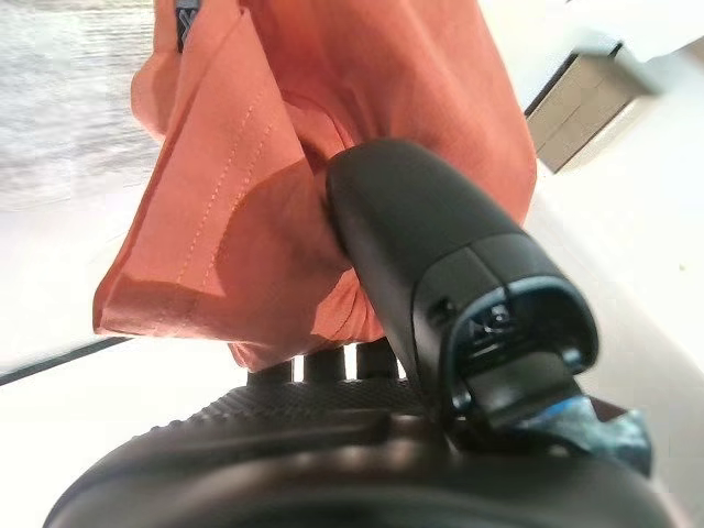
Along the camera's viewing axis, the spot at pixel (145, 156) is 119.0 cm out.
